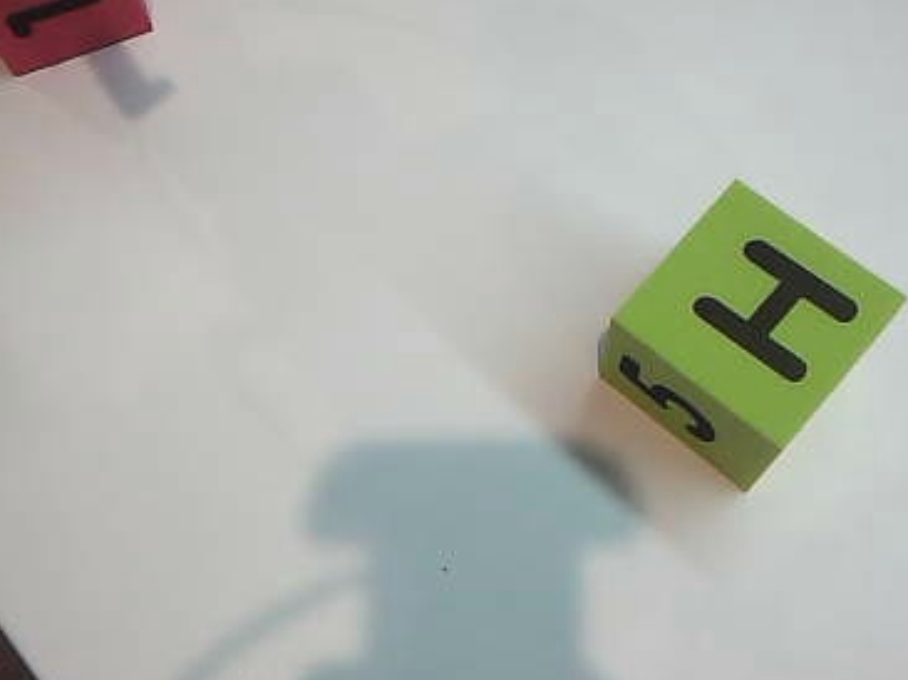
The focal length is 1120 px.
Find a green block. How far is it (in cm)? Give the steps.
Location: (757, 313)
Opposite edges: (665, 425), (815, 237)
Apparent span = sqrt((815 - 665)^2 + (425 - 237)^2) = 241 px
Actual span ≈ 6.4 cm
Depth = focal length * actual span / apparent span = 1120 * 6.4 / 241 = 29.7 cm
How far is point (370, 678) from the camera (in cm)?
30.8
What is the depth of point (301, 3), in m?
0.39
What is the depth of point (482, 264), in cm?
34.6
